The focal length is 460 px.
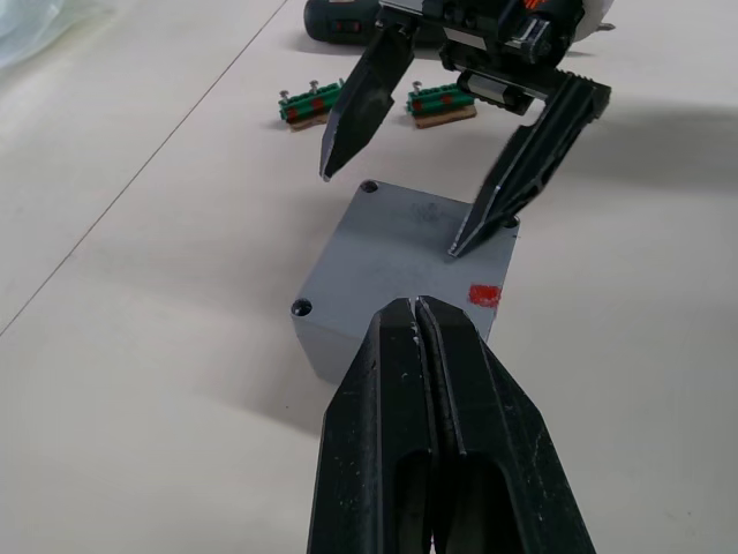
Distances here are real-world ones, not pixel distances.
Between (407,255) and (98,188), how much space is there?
0.796ft

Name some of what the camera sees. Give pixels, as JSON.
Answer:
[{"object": "electric screwdriver", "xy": [347, 17]}]

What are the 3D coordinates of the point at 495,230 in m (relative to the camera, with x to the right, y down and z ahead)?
(0.050, -0.018, 0.180)

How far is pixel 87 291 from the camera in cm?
26.0

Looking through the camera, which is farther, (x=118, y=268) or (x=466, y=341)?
(x=118, y=268)

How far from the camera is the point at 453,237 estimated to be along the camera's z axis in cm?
18.5

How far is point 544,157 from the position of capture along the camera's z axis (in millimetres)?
160

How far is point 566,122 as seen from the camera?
0.159 m

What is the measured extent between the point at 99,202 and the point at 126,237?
4.2 centimetres

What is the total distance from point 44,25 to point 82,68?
6.0 cm

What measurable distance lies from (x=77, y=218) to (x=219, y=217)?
9.8 cm

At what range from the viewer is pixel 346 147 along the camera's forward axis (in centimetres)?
21.0

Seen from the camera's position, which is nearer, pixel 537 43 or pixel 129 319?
pixel 537 43

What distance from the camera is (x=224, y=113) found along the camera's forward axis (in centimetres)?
34.2

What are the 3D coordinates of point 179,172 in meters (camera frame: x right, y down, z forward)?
(-0.132, -0.071, 0.311)

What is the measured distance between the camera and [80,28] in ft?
1.413

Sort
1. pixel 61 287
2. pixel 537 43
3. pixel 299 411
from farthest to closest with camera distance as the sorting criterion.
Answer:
pixel 61 287 → pixel 299 411 → pixel 537 43

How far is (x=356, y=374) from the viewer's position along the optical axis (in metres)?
0.071
